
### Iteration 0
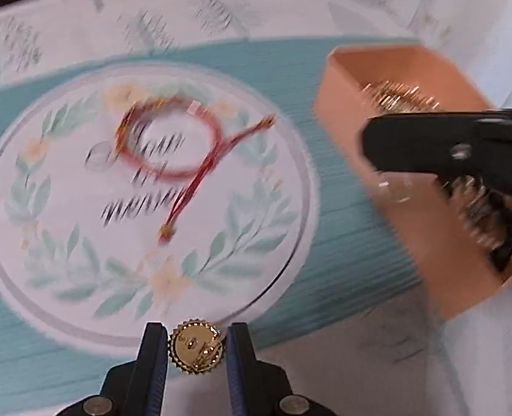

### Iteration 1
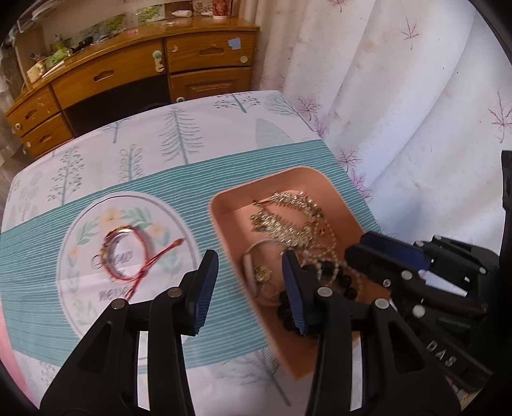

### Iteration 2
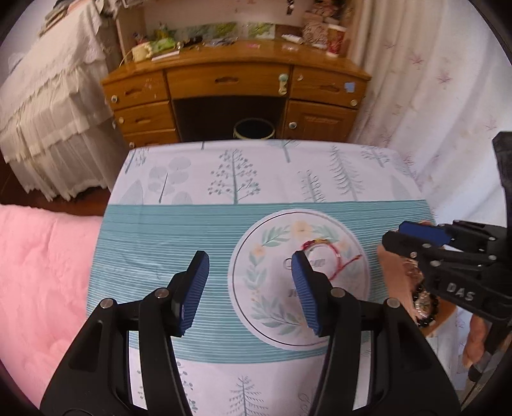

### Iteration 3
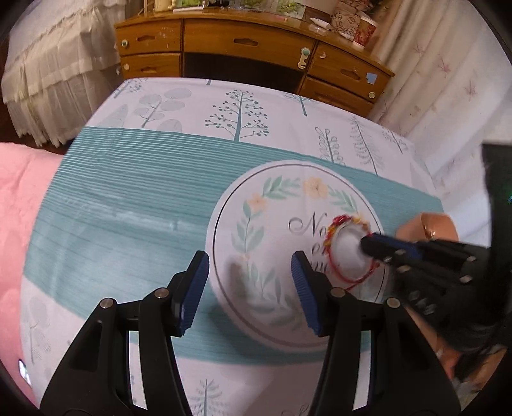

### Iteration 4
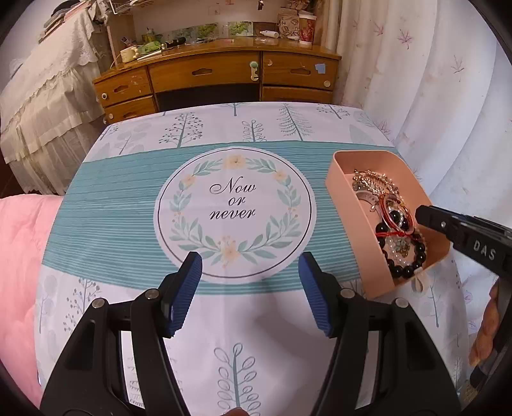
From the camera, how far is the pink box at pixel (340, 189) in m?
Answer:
0.218 m
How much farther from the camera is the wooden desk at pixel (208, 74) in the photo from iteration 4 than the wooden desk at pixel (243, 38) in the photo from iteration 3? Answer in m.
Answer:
0.165 m
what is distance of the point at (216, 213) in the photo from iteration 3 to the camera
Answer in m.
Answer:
0.181 m
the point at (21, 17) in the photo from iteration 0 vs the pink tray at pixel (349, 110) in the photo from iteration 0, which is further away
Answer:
the point at (21, 17) in the photo from iteration 0
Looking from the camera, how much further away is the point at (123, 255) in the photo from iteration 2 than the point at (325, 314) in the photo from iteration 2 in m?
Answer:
0.185 m
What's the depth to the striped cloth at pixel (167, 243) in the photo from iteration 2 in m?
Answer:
0.267 m
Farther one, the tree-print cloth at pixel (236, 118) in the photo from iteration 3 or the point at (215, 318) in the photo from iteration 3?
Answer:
the tree-print cloth at pixel (236, 118) in the photo from iteration 3
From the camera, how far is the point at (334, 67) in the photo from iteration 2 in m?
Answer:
0.591 m
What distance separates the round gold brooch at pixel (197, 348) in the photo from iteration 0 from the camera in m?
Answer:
0.122 m
